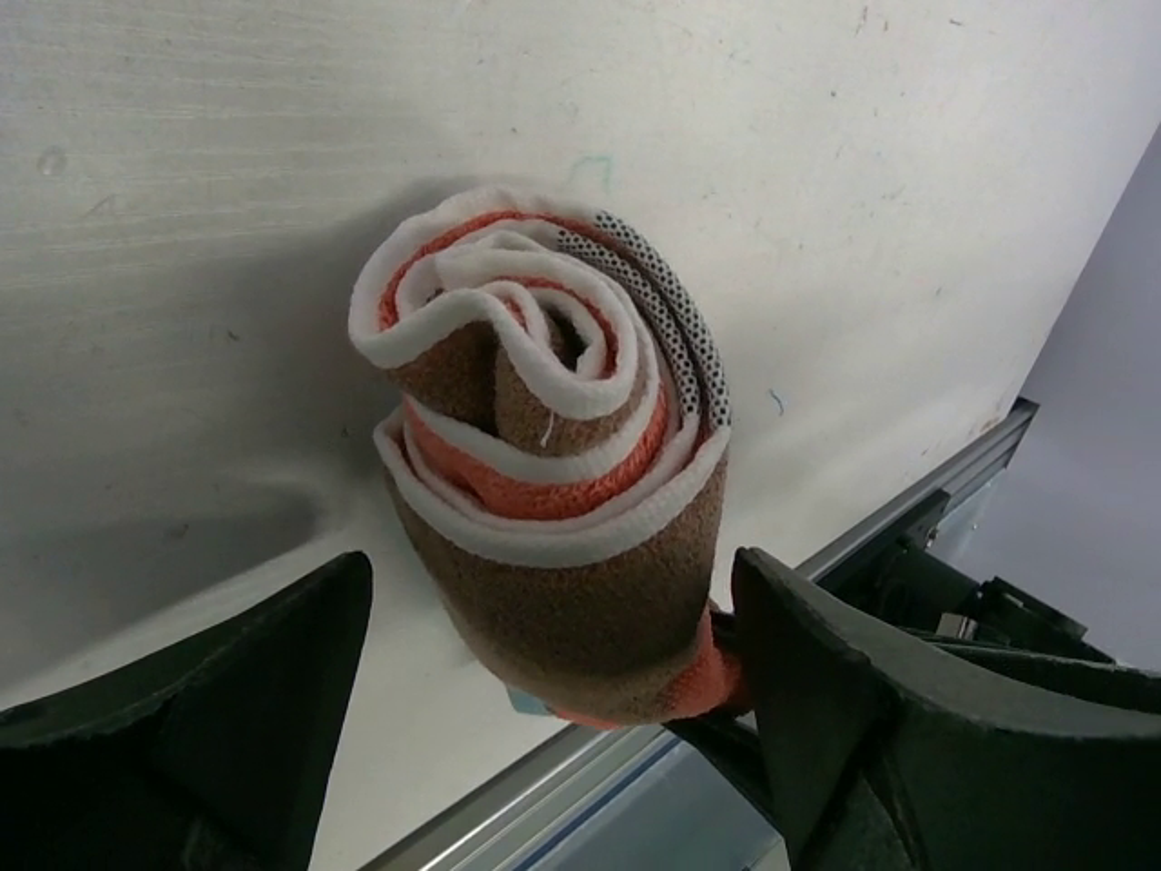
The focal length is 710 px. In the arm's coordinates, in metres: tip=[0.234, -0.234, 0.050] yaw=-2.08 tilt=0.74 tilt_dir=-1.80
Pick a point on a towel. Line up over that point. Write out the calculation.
Towel: at (554, 440)
Going straight down, the gripper lands at: (447, 465)
Gap right in the image ≈ -0.012 m, after correcting for the viewing angle (in raw pixels, the point is right of the landing spot)
Gap up in the image ≈ 0.046 m
Image right, in the arm's axes = (cos(yaw), sin(yaw)) = (cos(-2.08), sin(-2.08)) = (-0.487, -0.873)
Image up, in the arm's axes = (-sin(yaw), cos(yaw)) = (0.873, -0.487)
Move = gap right × image right + gap up × image up = -0.012 × (-0.487, -0.873) + 0.046 × (0.873, -0.487) = (0.046, -0.012) m
New position = tip + move = (0.234, -0.234) + (0.046, -0.012) = (0.280, -0.246) m
Length of the move = √(0.046² + (-0.012)²) = 0.048 m
Lined up to begin with (within 0.02 m)? 0.048 ≥ 0.02, so no
